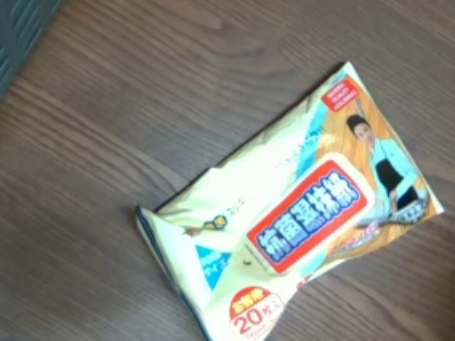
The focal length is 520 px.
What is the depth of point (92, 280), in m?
0.382
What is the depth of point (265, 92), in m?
0.410
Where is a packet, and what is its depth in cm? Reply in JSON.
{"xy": [314, 196], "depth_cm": 36.8}
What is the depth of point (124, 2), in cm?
40.3
